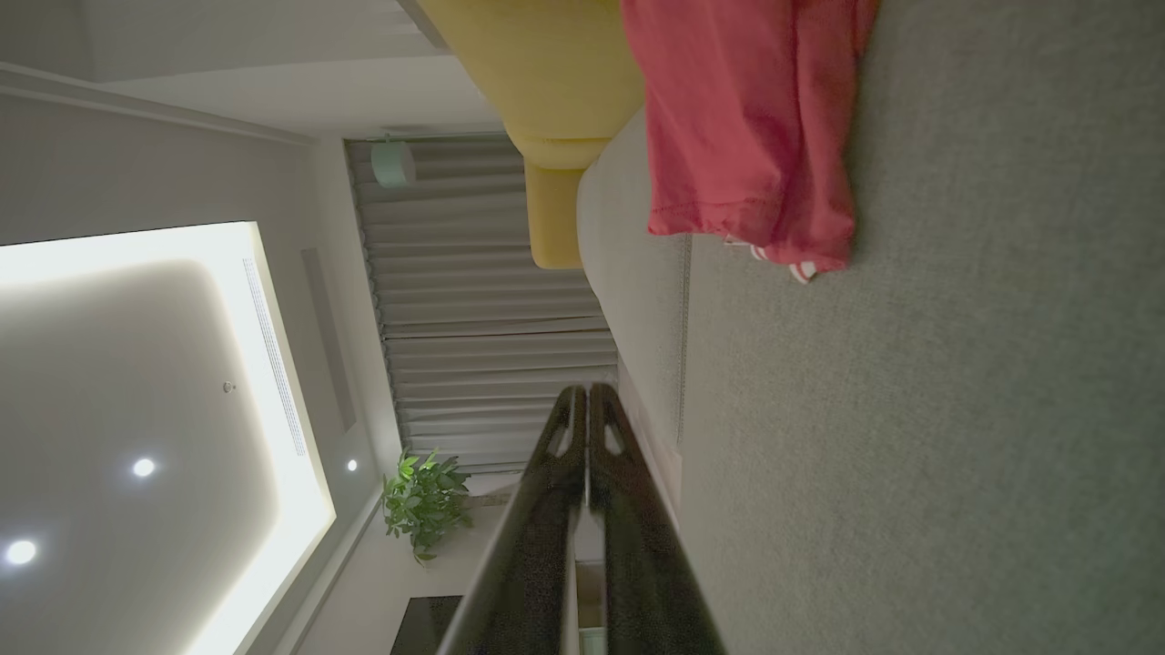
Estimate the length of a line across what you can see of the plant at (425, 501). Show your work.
True size ≈ 71.7 cm
Edges: (423, 462), (429, 559)
Size in pixels = √((429 − 423)² + (559 − 462)²) = 97 px
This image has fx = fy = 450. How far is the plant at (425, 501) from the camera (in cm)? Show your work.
Depth = focal length × true size ÷ size in pixels = 450 × 71.7 ÷ 97 = 332.6 cm
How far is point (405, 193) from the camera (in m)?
3.47
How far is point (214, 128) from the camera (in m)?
2.29
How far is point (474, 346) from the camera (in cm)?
390.0
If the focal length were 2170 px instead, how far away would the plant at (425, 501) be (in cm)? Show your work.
Depth = focal length × true size ÷ size in pixels = 2170 × 71.7 ÷ 97 = 1604.0 cm
